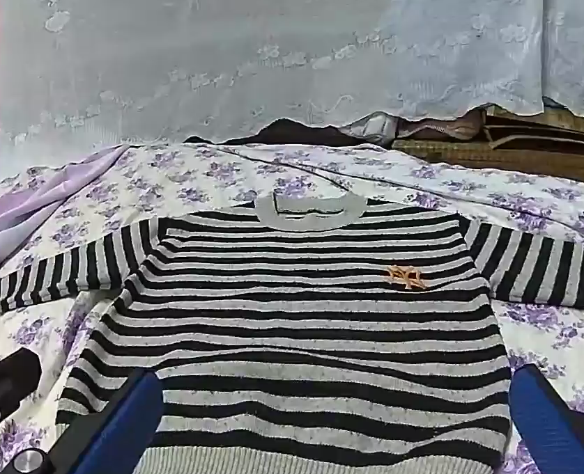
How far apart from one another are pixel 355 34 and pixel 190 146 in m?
0.427

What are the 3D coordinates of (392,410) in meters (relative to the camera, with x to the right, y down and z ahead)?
(0.076, 0.136, 0.309)

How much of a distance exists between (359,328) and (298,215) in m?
0.267

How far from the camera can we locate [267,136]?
96.3 cm

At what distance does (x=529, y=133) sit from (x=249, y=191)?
1.822ft

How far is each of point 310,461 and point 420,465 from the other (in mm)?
79

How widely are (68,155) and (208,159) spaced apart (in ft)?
1.591

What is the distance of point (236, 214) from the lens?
648 mm

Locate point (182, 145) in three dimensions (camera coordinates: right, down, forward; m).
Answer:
(-0.253, -0.209, 0.943)

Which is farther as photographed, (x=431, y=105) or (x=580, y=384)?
(x=431, y=105)

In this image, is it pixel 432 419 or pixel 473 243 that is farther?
pixel 473 243

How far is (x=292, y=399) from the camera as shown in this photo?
1.066 feet

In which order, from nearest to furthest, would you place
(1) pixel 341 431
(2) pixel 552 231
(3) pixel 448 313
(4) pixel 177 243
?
1. (1) pixel 341 431
2. (3) pixel 448 313
3. (2) pixel 552 231
4. (4) pixel 177 243

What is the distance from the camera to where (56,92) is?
101.9 cm

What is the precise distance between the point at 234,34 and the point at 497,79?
22.04 inches

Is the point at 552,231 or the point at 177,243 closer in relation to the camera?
the point at 552,231

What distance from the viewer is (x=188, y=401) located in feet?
1.074

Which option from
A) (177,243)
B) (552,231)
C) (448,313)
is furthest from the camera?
(177,243)

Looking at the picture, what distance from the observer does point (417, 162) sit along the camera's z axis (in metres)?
0.714

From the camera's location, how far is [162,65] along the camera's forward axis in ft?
3.089

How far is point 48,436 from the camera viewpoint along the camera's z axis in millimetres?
307

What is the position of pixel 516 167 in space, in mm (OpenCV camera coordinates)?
(436, -141, 751)

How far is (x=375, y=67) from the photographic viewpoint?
801mm
